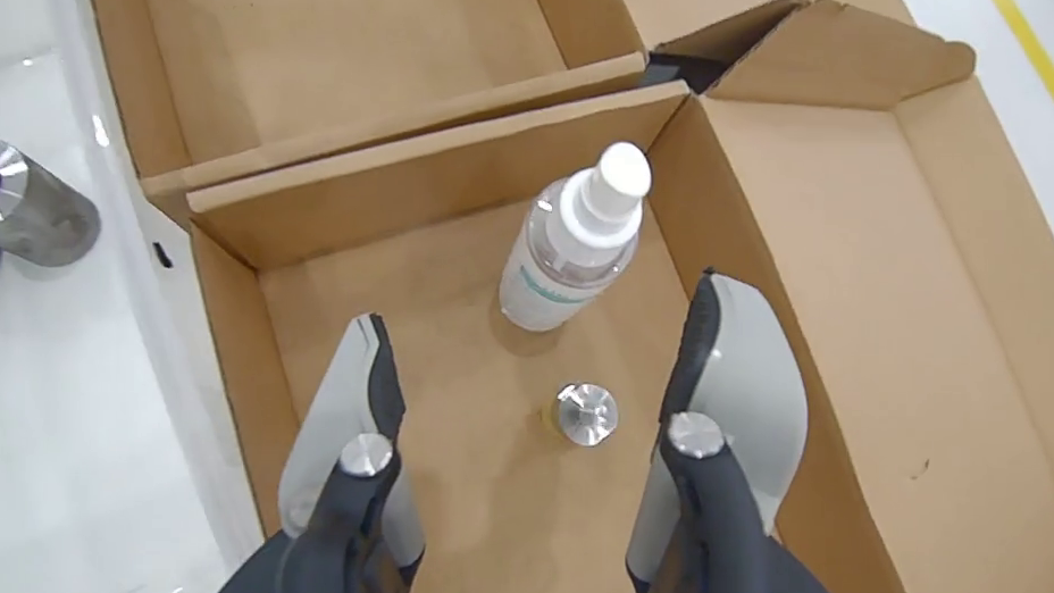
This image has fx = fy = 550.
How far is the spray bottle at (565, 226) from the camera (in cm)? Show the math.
Real span ≈ 3.9 cm
Edge pixels: (536, 197), (616, 277)
Span in the image = √((616 − 536)² + (277 − 197)²) = 113 px
Depth = focal length × real span / span in the image = 550 × 3.9 / 113 = 19.0 cm
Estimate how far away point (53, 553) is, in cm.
22.3
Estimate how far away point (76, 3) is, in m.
0.175
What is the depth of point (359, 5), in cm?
29.2
